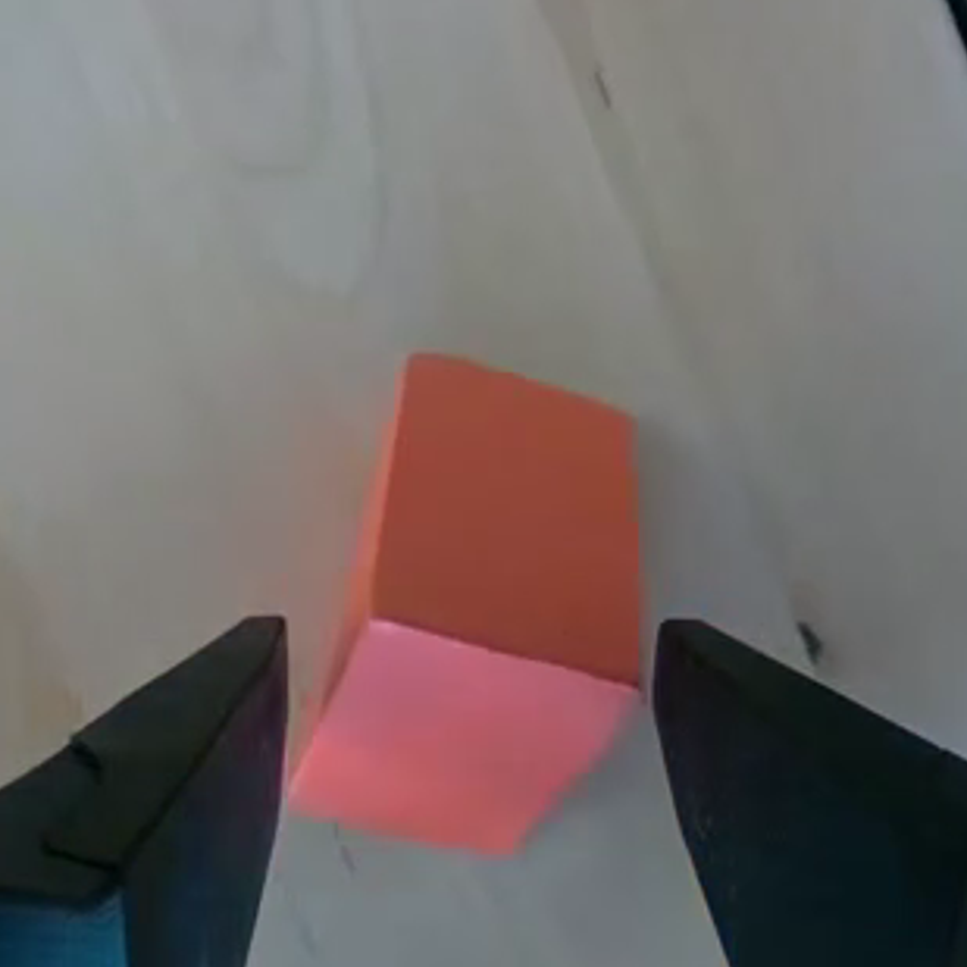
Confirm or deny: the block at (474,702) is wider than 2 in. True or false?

false

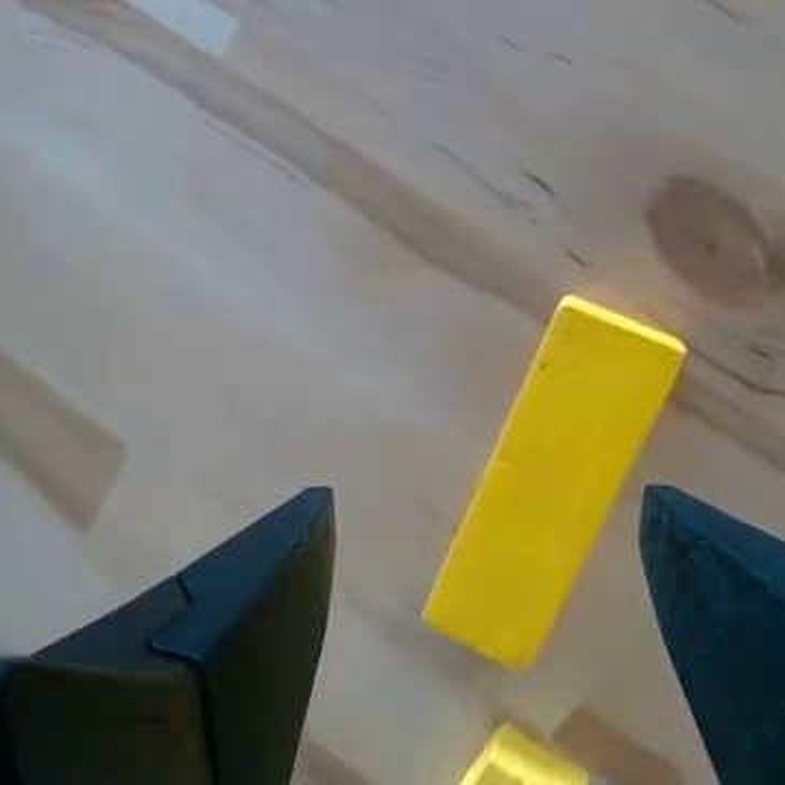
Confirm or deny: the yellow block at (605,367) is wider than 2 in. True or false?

false

